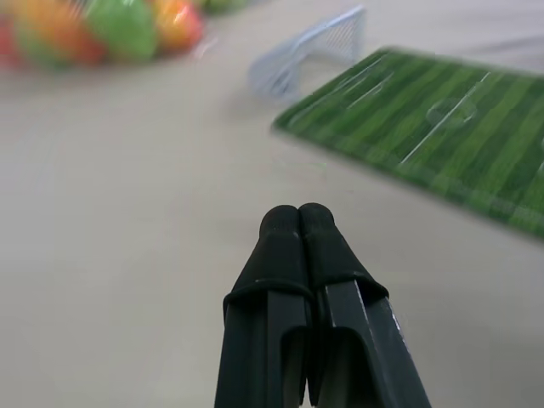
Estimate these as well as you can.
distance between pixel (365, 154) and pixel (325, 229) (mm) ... 204
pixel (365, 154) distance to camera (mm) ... 269
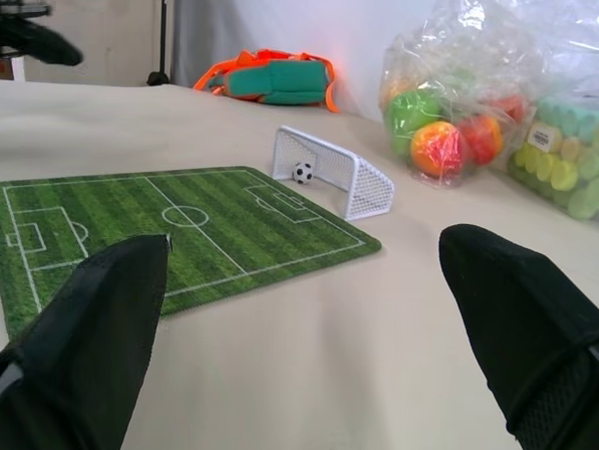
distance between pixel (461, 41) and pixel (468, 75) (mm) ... 46
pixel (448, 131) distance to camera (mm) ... 467
